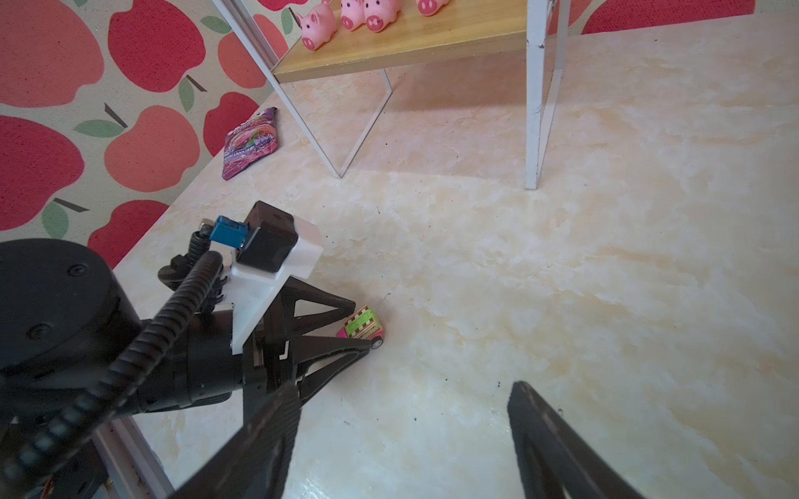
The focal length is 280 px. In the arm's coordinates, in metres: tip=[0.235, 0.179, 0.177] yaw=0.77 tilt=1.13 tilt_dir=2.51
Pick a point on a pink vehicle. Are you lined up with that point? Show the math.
Pink vehicle: at (362, 326)
Going straight down, the gripper lands at: (473, 429)
Gap right in the image ≈ -0.086 m
Gap up in the image ≈ 0.078 m
Image right, in the arm's axes = (cos(yaw), sin(yaw)) = (cos(0.77), sin(0.77)) = (0.718, 0.696)
Image up, in the arm's axes = (-sin(yaw), cos(yaw)) = (-0.696, 0.718)
Move = gap right * image right + gap up * image up = -0.086 * (0.718, 0.696) + 0.078 * (-0.696, 0.718) = (-0.116, -0.004) m
Target = tip + move = (0.235, 0.179) + (-0.116, -0.004) = (0.119, 0.175) m
Length of the move = sqrt((-0.116)^2 + (-0.004)^2) = 0.116 m
Lined up (within 0.02 m)? 0.116 >= 0.02, so no
